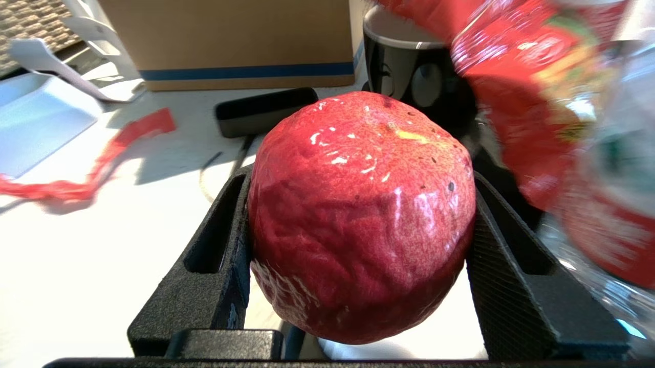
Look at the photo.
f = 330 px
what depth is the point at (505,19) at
208 millimeters.
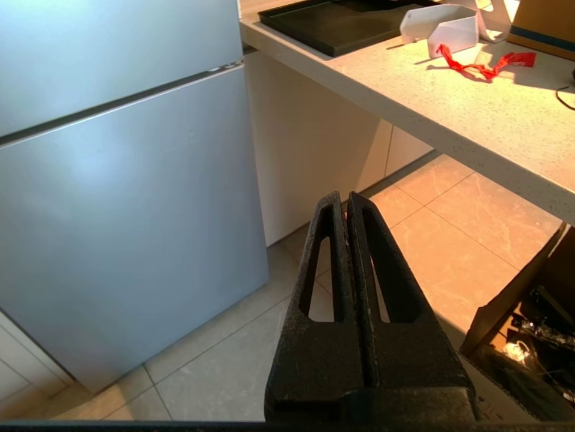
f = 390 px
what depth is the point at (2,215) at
693 millimeters.
